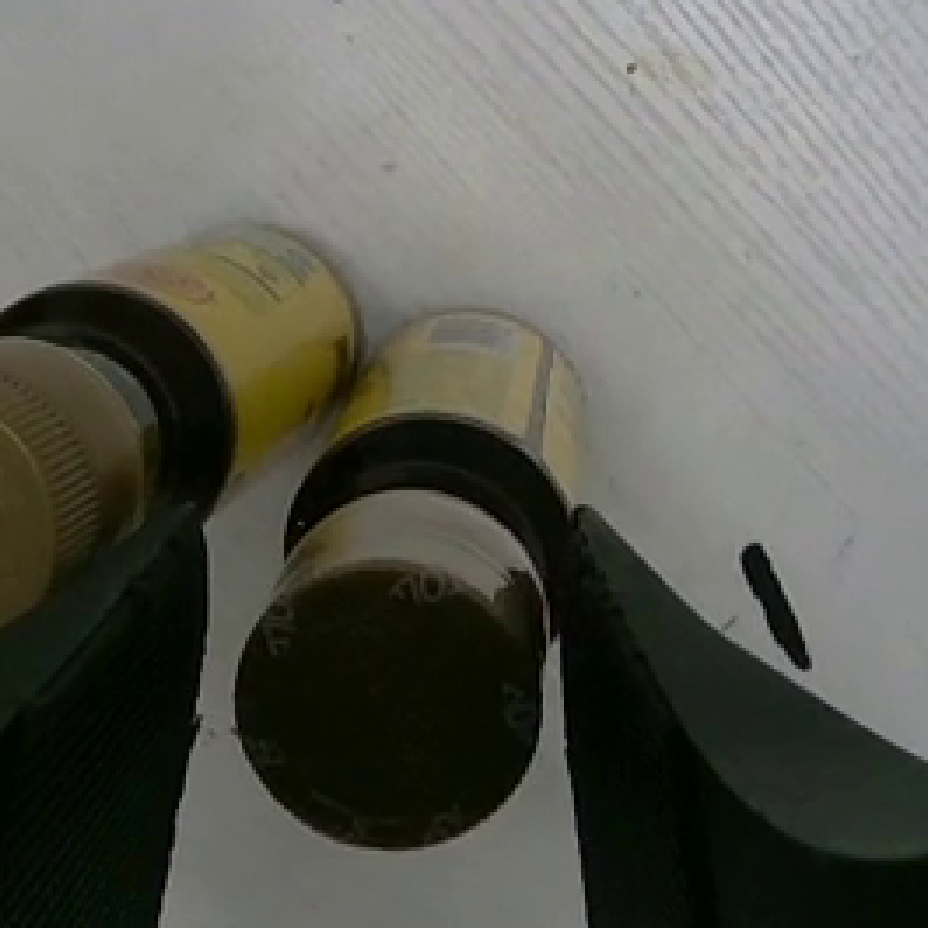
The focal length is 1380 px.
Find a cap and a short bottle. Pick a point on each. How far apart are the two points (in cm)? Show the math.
Cap: at (393, 656), depth ≈ 12.3 cm
Short bottle: at (138, 386), depth ≈ 15.8 cm
Offset across the image ≈ 3.9 cm
Depth offset = 15.8 - 12.3 = 3.5 cm
Distance = √(offset across the image² + depth offset²) = √(3.9² + 3.5²) = 5.2 cm
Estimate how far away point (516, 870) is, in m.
0.286
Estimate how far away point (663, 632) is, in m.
0.107
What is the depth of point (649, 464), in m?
0.271
